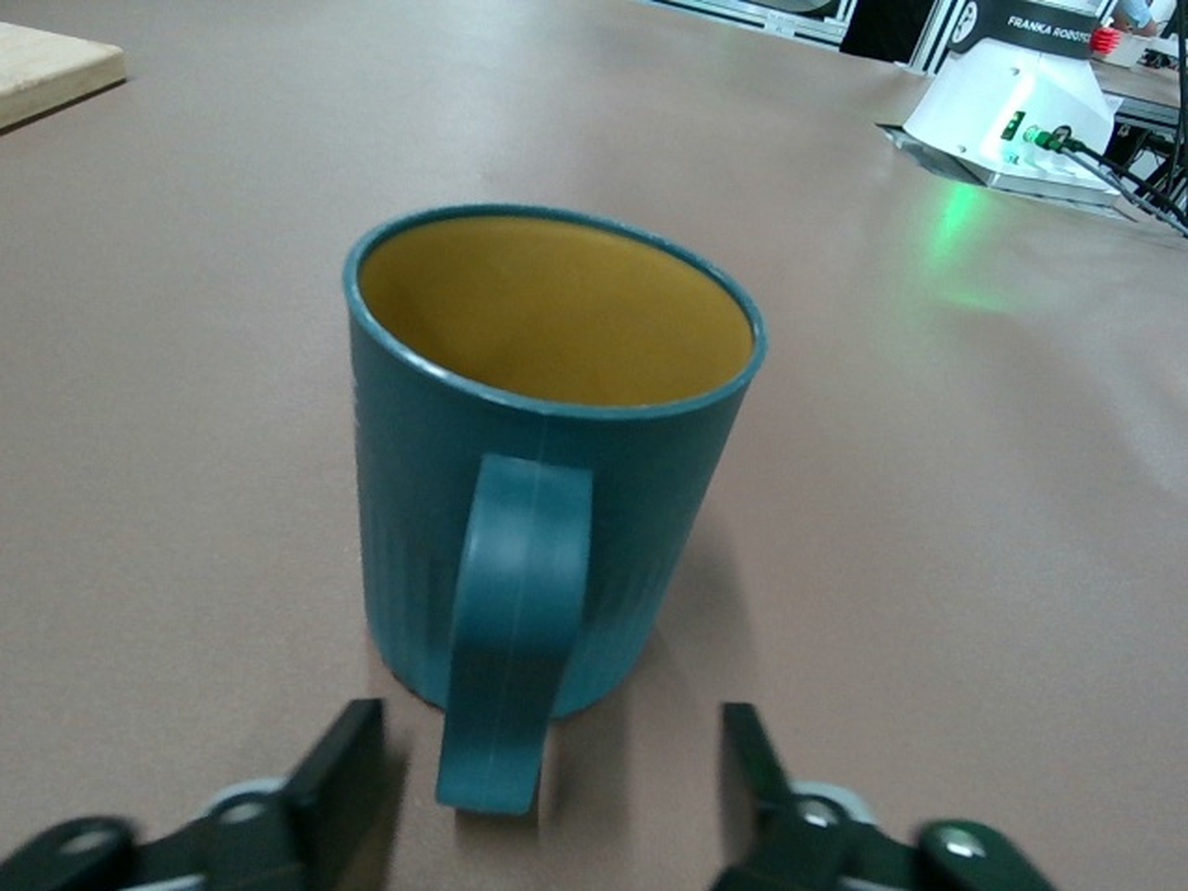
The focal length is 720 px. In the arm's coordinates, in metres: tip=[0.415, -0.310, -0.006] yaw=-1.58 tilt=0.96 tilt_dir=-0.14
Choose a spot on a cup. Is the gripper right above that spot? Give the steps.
Cup: at (554, 362)
Going straight down, the gripper lands at: (554, 725)
Error right in the image ≈ -0.010 m
Error up in the image ≈ 0.068 m
Image right, in the arm's axes = (cos(yaw), sin(yaw)) = (cos(-1.58), sin(-1.58)) = (-0.009, -1.000)
Image up, in the arm's axes = (-sin(yaw), cos(yaw)) = (1.000, -0.009)
Move = error right · image right + error up · image up = -0.010 · (-0.009, -1.000) + 0.068 · (1.000, -0.009) = (0.068, 0.009) m
New position = tip + move = (0.415, -0.310) + (0.068, 0.009) = (0.483, -0.301) m
Length of the move = √(0.068² + 0.009²) = 0.069 m
Lined up (within 0.02 m)? 0.069 ≥ 0.02, so no
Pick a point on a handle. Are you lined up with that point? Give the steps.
Handle: at (526, 555)
Going straight down, the gripper lands at: (554, 725)
Error right in the image ≈ -0.014 m
Error up in the image ≈ -0.017 m, ignoring height (the point only appears above the landing spot because of the viewpoint)
Image right, in the arm's axes = (cos(yaw), sin(yaw)) = (cos(-1.58), sin(-1.58)) = (-0.009, -1.000)
Image up, in the arm's axes = (-sin(yaw), cos(yaw)) = (1.000, -0.009)
Move = error right · image right + error up · image up = -0.014 · (-0.009, -1.000) + (-0.017) · (1.000, -0.009) = (-0.017, 0.014) m
New position = tip + move = (0.415, -0.310) + (-0.017, 0.014) = (0.398, -0.296) m
Length of the move = √((-0.017)² + 0.014²) = 0.022 m
Lined up (within 0.02 m)? 0.022 ≥ 0.02, so no
